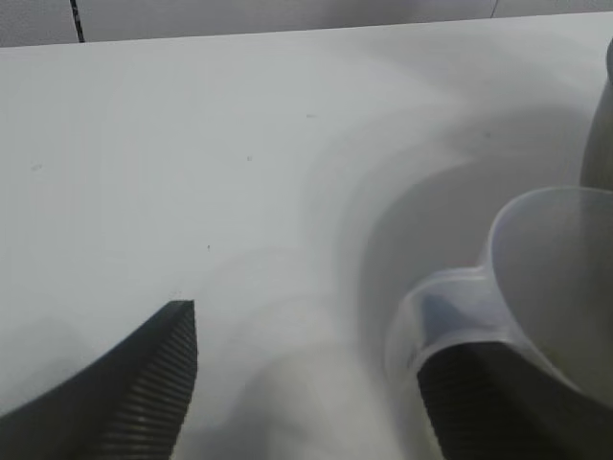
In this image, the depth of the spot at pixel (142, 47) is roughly 32.6 cm.
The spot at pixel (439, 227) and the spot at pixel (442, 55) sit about 17.9 cm from each other.
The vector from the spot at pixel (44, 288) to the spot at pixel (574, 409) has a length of 18.5 cm.
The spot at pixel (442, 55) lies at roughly 36.5 cm from the camera.
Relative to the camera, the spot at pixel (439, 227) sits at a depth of 24.0 cm.
